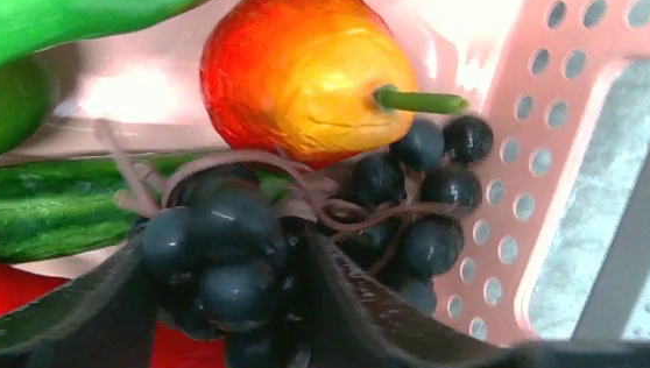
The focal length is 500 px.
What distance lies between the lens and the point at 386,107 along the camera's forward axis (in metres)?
0.116

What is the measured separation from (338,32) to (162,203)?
0.064 meters

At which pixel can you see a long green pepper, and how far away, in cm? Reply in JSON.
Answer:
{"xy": [33, 6], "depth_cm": 9.5}

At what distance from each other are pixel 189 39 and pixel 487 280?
0.414 ft

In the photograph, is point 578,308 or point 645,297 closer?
point 645,297

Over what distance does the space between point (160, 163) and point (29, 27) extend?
0.065 m

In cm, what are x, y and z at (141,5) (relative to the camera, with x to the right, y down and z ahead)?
(-4.1, -4.0, 10.8)

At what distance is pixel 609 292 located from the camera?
0.436 ft

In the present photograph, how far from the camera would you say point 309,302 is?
0.091 metres

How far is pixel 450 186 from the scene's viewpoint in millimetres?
165

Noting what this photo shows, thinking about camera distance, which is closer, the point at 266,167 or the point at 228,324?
the point at 228,324

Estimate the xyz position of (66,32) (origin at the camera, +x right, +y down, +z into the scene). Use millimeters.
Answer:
(-55, -33, 101)

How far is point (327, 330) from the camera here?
0.079 m

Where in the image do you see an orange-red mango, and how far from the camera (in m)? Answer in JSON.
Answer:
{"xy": [295, 70], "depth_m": 0.117}

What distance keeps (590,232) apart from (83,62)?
0.672 feet

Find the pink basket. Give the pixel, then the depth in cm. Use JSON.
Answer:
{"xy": [581, 6], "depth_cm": 15.7}

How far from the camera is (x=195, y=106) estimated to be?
0.549 feet

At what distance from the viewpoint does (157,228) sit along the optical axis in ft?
0.341

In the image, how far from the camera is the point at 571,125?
0.152 metres

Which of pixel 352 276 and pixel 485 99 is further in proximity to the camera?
pixel 485 99
